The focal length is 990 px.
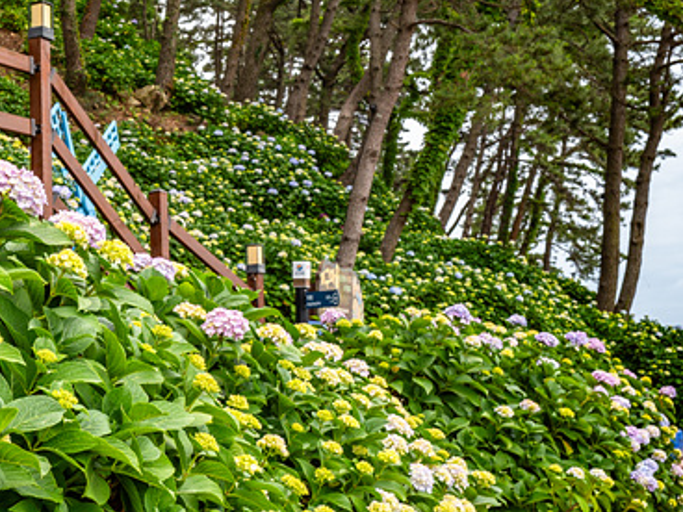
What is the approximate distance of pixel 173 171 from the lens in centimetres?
1636

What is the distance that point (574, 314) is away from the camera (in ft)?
51.7

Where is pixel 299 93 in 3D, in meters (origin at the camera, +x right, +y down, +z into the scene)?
(-1.18, -4.21, 26.38)

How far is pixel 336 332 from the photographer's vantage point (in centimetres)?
538

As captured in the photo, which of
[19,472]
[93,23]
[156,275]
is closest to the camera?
[19,472]

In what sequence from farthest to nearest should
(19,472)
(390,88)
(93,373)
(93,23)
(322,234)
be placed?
(93,23)
(322,234)
(390,88)
(93,373)
(19,472)

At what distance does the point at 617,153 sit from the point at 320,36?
851 cm

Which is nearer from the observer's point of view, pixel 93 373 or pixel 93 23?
pixel 93 373

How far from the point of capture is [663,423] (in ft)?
22.2

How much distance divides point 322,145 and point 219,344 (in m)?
18.8

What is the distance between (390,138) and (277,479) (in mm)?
24618

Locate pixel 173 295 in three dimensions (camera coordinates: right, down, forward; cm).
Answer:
(-53, 12, 307)

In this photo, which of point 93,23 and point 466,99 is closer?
point 466,99

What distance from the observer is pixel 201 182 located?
1656 centimetres

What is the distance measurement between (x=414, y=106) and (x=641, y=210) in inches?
233

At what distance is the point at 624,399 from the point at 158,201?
10.6 ft

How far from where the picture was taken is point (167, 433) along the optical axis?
7.15ft

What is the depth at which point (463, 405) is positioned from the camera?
4970 millimetres

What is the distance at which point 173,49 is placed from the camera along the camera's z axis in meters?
20.3

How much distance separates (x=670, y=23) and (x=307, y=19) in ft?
40.7

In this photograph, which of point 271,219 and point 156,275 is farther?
point 271,219

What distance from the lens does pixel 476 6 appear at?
16.9 meters

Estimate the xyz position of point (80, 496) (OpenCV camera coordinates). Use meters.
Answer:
(-0.53, 0.49, 1.93)
